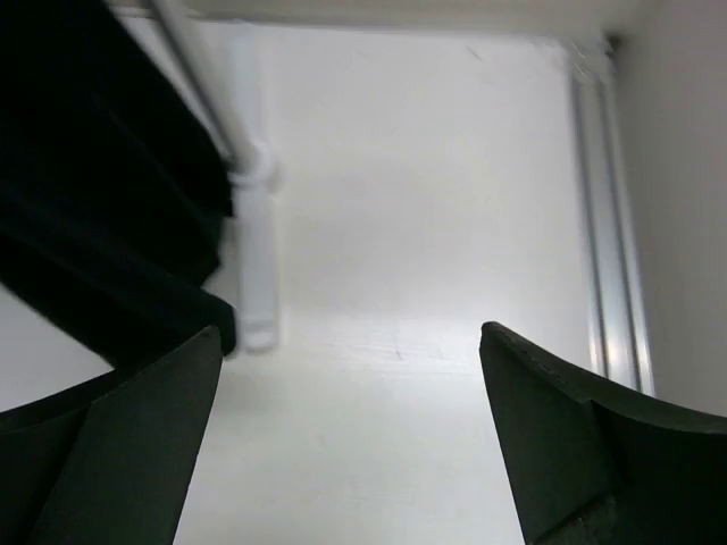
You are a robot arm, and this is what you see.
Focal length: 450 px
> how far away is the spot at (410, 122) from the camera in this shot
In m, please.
0.484m.
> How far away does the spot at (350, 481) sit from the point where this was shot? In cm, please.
37.4cm.
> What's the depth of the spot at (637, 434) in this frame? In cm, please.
6.2cm.
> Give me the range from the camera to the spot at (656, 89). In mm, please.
452mm.
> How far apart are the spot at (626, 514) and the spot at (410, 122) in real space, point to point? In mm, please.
463mm.
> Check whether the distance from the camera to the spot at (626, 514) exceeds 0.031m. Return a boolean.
True
